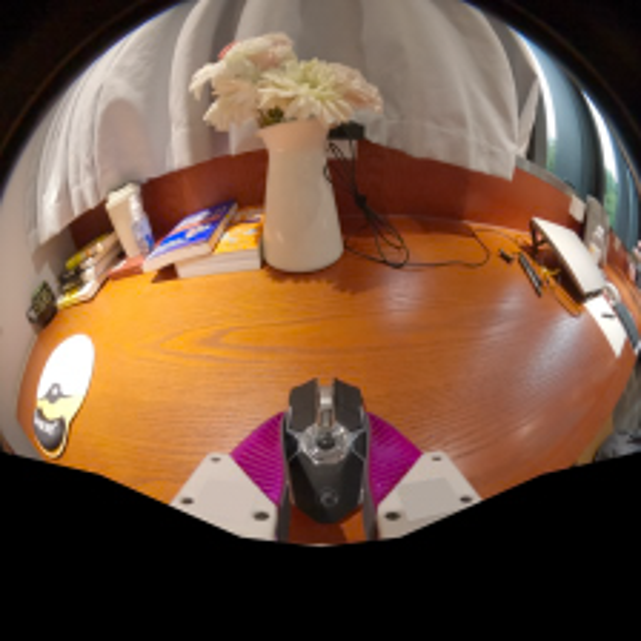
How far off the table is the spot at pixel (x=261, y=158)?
6.0 inches
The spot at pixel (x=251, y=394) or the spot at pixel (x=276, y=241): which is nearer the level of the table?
the spot at pixel (x=251, y=394)
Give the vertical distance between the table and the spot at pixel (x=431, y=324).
0.0 inches
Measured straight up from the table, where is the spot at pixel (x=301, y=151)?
7.0 inches
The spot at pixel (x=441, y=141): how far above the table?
8.2 inches
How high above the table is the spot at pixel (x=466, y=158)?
7.3 inches
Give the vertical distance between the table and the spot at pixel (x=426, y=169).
5.1 inches
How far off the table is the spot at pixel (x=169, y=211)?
2.9 inches
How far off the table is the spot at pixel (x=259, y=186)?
3.5 inches
